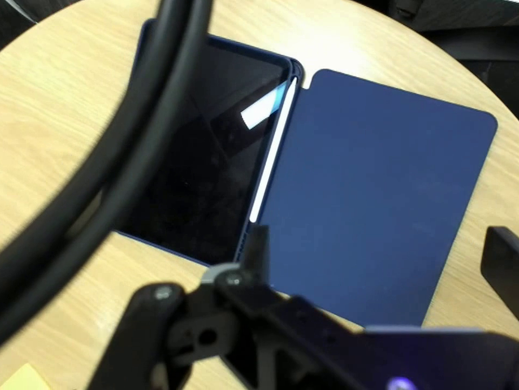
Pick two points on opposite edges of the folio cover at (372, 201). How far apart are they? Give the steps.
Physical size ≈ 20.5 cm
Opposite edges: (275, 169), (457, 230)
Size in pixels = √((457 - 275)² + (230 - 169)²) = 192 px
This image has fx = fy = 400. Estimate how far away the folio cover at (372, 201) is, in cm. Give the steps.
Depth = focal length · physical size / size in pixels = 400 · 20.5 / 192 = 42.7 cm
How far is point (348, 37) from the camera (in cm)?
41.9
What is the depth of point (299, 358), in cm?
8.3
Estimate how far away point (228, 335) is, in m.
0.115
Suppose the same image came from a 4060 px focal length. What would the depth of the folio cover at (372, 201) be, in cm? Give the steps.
Depth = focal length · physical size / size in pixels = 4060 · 20.5 / 192 = 433.5 cm
